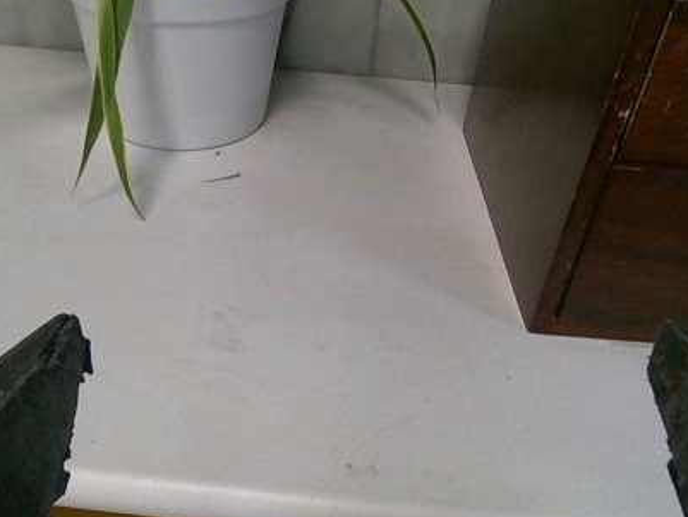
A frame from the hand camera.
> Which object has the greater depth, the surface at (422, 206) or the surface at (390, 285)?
The surface at (422, 206)
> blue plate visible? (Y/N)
N
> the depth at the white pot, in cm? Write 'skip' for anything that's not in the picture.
Roughly 46.9 cm
